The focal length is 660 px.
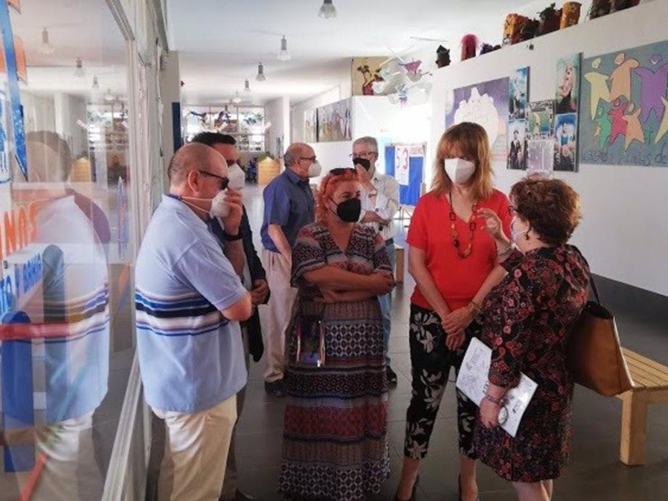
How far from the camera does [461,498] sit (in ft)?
9.32

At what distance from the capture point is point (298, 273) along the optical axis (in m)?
2.54

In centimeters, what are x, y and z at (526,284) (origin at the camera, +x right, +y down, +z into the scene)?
(57, 10, 198)

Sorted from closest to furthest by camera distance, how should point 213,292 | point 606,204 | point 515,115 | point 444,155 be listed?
point 213,292, point 444,155, point 606,204, point 515,115

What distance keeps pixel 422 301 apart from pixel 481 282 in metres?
0.25

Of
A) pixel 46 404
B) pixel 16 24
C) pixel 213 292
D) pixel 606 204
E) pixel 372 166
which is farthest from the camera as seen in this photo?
pixel 606 204

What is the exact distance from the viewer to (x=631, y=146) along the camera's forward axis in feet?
21.0

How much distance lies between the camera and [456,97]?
10018mm

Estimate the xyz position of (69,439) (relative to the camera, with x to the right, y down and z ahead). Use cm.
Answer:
(-57, 41, 139)

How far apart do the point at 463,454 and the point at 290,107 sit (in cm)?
2634

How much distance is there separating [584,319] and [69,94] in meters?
1.66

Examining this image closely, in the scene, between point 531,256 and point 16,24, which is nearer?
point 16,24

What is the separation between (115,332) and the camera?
2385 mm

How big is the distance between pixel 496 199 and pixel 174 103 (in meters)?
8.66

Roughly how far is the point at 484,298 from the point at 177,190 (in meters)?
1.19

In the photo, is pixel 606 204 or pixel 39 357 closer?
pixel 39 357

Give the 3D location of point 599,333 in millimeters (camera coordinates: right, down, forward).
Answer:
(832, 260, 2092)

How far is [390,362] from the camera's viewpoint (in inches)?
192

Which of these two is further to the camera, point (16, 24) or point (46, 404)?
point (46, 404)

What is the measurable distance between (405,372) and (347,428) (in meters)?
2.09

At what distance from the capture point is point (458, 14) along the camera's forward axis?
386 inches

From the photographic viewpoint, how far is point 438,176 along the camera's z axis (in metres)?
2.65

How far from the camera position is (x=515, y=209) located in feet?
7.03
